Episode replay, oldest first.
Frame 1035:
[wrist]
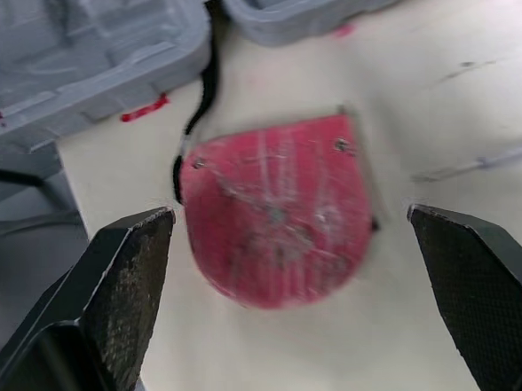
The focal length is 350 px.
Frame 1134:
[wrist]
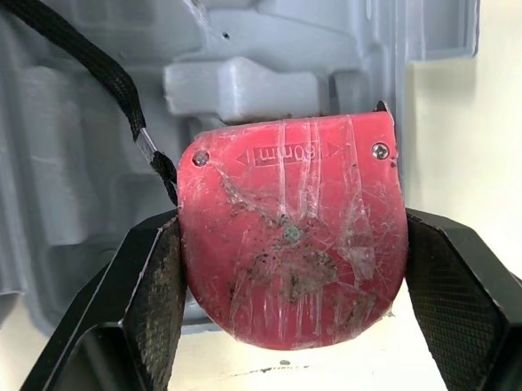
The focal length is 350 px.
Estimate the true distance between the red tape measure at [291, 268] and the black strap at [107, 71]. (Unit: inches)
approx. 3.0 inches
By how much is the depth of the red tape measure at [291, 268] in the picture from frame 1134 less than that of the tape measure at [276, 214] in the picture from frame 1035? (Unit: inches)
1.0 inches
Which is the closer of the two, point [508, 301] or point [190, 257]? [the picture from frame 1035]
point [508, 301]
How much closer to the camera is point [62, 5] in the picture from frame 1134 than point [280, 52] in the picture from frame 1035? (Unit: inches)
1.4 inches
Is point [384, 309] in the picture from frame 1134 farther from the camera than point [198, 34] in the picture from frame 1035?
no
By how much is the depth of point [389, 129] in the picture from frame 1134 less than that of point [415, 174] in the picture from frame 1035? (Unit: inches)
1.3 inches
